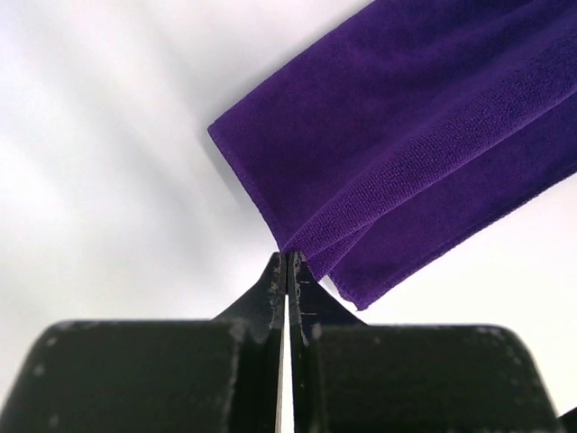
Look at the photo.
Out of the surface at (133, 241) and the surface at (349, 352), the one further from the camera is the surface at (133, 241).
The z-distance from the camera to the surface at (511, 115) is fourteen centimetres.
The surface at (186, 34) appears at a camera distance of twenty-one centimetres.
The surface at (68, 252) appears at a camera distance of twenty-four centimetres.
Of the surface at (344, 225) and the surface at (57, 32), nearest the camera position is the surface at (344, 225).
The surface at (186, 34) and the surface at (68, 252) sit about sixteen centimetres from each other.
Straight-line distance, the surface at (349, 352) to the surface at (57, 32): twenty-six centimetres.
